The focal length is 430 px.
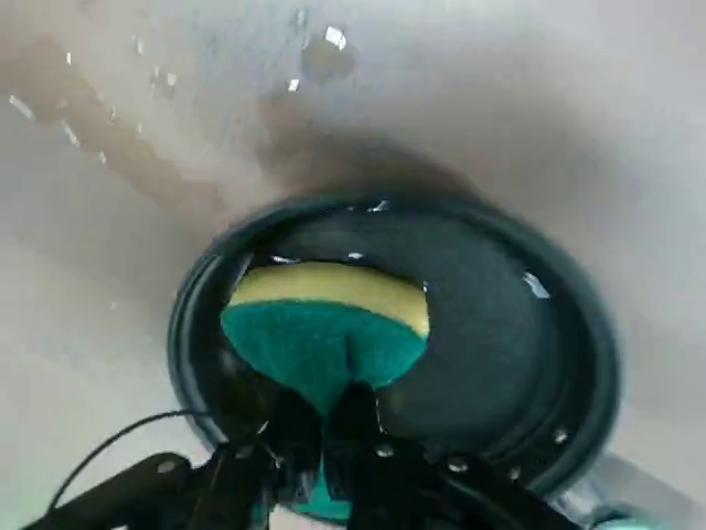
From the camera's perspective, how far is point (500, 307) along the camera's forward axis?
0.522 feet

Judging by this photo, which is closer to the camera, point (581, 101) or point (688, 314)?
point (581, 101)

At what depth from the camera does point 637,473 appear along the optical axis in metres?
0.19

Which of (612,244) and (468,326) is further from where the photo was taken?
(468,326)

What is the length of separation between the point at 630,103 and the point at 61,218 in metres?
0.21

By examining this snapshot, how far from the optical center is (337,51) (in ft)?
0.43

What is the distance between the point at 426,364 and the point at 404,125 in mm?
96

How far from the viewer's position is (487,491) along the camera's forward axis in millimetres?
90

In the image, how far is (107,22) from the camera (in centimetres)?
14.0

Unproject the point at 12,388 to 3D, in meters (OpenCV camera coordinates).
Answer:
(-0.189, 0.065, 0.233)

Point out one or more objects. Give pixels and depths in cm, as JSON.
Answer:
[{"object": "black pan", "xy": [496, 332], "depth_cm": 16.5}, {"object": "sponge", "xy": [325, 332], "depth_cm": 13.7}]

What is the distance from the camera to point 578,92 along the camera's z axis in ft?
0.41

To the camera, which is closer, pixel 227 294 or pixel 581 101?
pixel 581 101

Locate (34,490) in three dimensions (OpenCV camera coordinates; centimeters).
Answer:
(-20.9, 14.4, 27.5)

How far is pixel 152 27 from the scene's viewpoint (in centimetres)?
13.8

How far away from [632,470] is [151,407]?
0.762 ft

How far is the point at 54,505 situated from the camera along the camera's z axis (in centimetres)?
27.7

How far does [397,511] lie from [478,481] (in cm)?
2.1
